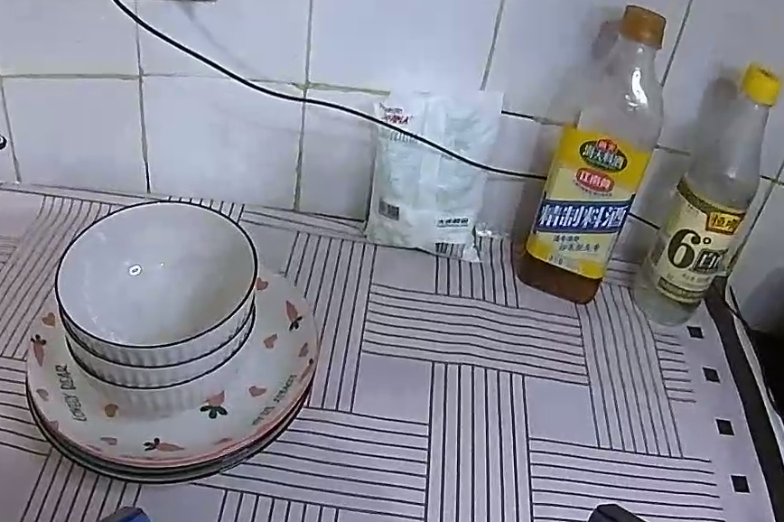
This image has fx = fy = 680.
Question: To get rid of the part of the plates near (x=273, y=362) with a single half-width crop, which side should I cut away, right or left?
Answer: left

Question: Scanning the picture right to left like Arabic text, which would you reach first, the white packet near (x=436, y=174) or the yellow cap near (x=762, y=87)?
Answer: the yellow cap

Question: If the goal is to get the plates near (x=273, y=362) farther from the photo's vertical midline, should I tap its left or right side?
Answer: right

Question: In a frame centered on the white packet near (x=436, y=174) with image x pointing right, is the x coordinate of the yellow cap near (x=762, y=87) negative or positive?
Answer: positive

